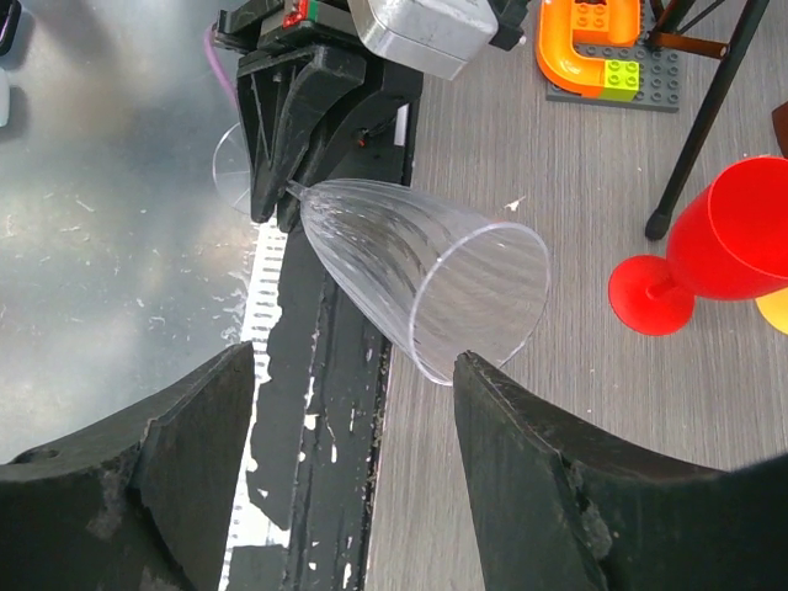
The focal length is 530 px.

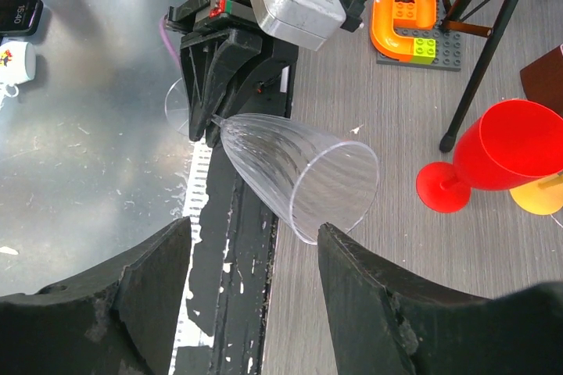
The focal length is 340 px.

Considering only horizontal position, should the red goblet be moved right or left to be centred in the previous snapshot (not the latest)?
Left.
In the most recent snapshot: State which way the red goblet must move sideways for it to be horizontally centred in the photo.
Left.
